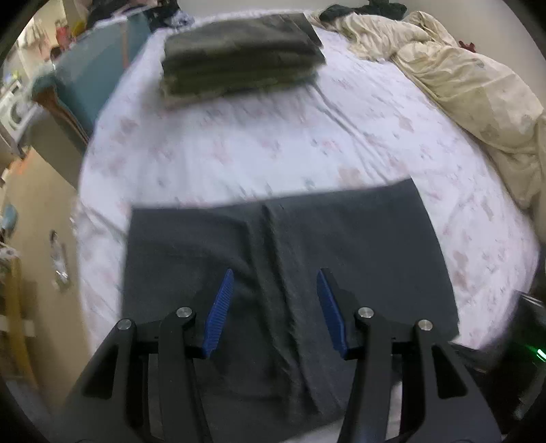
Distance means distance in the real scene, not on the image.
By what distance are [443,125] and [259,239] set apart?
0.583 m

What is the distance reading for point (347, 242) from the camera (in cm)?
24.9

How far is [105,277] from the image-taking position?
7.94 inches

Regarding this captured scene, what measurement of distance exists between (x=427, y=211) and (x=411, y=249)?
0.082 metres

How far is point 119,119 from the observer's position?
0.302m

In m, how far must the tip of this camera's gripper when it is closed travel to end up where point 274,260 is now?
0.097

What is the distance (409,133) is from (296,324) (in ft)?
1.401

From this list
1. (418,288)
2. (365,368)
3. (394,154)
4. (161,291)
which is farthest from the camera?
(394,154)

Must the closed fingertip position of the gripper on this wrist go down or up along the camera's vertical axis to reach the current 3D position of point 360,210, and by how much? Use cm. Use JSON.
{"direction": "up", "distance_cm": 4.7}

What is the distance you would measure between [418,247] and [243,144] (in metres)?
0.310

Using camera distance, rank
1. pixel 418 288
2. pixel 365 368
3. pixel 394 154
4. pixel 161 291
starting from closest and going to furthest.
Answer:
1. pixel 365 368
2. pixel 161 291
3. pixel 418 288
4. pixel 394 154

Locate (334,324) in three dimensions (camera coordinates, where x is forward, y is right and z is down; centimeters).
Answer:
(8.0, 2.6, 4.5)

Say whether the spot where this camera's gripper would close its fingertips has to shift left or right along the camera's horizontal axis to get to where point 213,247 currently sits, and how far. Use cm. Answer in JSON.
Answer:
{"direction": "left", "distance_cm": 6.8}

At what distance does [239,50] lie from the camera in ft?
0.840

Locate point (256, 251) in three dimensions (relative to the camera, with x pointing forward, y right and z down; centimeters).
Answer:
(22.9, -2.0, 3.5)

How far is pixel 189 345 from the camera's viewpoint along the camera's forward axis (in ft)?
0.202

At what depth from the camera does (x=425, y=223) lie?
0.267 meters

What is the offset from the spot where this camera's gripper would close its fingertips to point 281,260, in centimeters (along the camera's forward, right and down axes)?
(9.8, 0.8, 1.0)

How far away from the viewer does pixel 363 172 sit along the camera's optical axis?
311mm

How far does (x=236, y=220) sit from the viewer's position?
0.241 metres

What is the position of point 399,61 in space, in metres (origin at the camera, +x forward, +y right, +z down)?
(0.499, 0.461, -0.579)

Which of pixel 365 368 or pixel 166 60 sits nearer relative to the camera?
pixel 365 368

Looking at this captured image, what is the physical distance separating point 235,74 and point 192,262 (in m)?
0.313

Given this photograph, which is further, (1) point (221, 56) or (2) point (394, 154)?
(2) point (394, 154)

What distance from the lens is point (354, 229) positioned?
10.12 inches

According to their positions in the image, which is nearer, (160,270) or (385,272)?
(160,270)

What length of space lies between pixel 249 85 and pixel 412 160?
338mm
